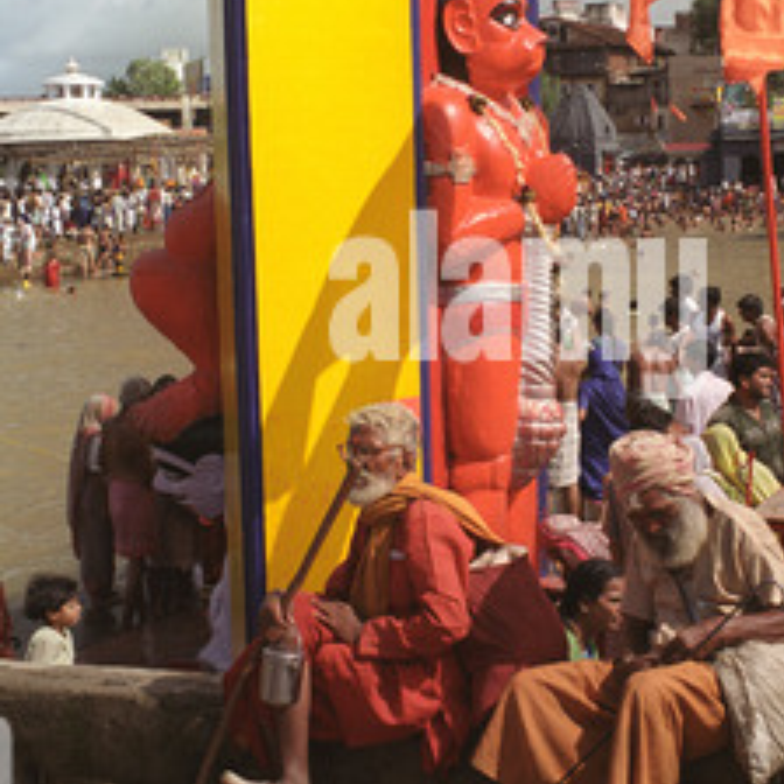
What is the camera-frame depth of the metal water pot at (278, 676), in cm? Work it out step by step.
Edge pixels: (282, 644), (280, 709)
Physical size across the view ≈ 18.5 cm
Apparent size = √((282 - 280)² + (709 - 644)²) = 65 px
Focal length ≈ 1570 px
Distance from the camera = focal length · physical size / apparent size = 1570 · 18.5 / 65 = 446.8 cm
